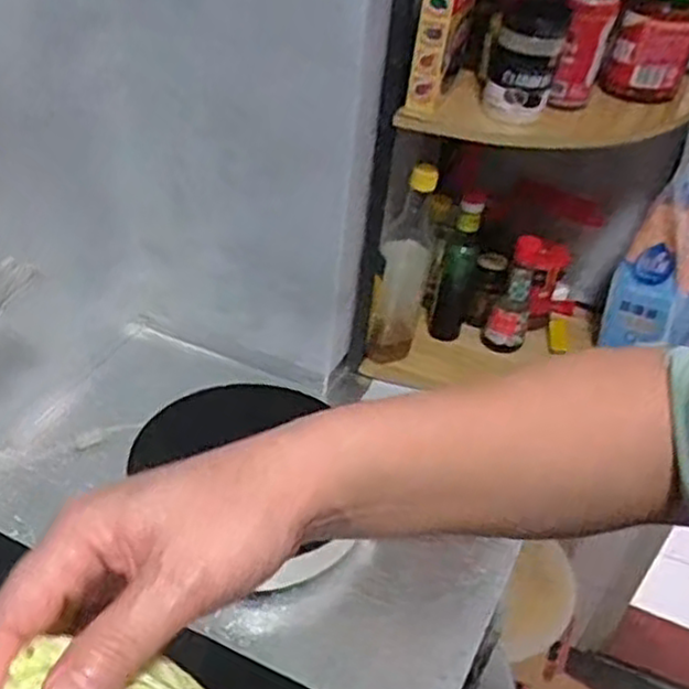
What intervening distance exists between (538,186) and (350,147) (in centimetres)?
31.4

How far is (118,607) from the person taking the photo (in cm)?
24.6

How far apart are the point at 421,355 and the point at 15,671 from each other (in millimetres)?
854

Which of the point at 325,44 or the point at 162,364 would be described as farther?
the point at 162,364

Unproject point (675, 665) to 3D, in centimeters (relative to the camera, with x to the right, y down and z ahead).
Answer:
(67.2, 65.7, 164.6)

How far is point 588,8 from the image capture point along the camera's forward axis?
85.9cm

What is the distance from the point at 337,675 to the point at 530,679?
0.829 m

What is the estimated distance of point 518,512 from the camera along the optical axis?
1.214 feet

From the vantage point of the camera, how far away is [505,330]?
1.109 meters

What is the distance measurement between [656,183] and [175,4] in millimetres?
672

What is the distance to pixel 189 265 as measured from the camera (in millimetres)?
1014

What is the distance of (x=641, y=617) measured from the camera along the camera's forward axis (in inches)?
67.93

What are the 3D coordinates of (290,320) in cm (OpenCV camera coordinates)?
(-7.1, -2.9, 103.7)

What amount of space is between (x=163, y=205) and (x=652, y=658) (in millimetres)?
1356

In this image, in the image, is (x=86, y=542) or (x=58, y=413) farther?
(x=58, y=413)

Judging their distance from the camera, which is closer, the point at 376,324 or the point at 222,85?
the point at 222,85

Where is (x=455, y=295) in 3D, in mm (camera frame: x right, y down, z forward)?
(149, -63, 1126)

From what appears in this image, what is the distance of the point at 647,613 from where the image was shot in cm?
173.8

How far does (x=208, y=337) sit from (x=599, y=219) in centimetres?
54.1

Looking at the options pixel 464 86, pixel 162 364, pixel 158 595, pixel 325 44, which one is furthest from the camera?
pixel 162 364

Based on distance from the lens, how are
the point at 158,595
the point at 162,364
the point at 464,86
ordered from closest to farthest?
the point at 158,595, the point at 464,86, the point at 162,364

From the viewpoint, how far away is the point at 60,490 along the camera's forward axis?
86.5 cm

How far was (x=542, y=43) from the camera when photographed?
830 millimetres
